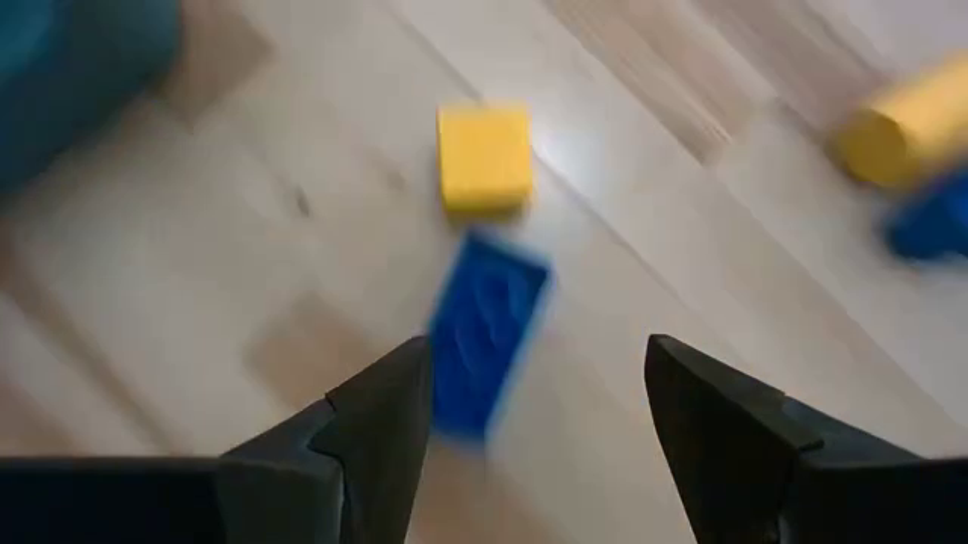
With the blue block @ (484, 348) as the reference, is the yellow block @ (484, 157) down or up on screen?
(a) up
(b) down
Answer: a
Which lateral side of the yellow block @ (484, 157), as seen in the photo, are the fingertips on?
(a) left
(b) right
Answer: b
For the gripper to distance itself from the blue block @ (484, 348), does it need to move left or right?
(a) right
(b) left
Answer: a
